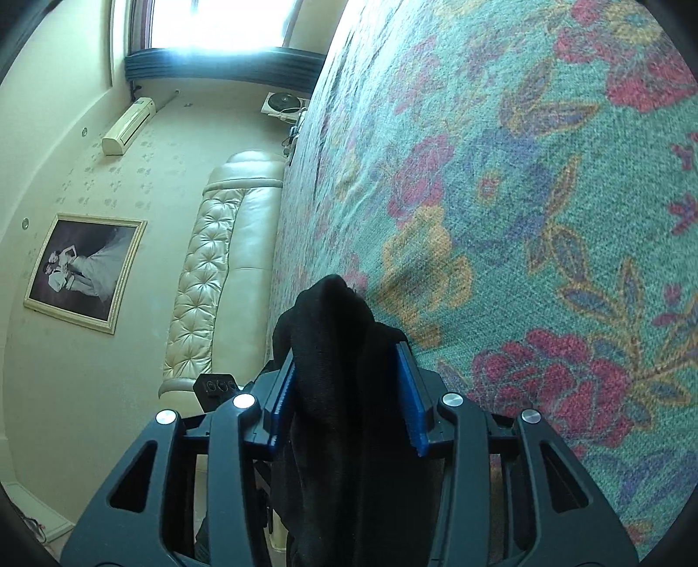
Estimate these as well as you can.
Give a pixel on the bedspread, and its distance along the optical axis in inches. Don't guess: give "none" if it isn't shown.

524,218, 2.8 inches

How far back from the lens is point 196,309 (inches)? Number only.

50.4

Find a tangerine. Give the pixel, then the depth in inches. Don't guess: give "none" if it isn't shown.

none

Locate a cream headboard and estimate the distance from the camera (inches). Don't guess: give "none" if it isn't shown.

218,262, 55.1 inches

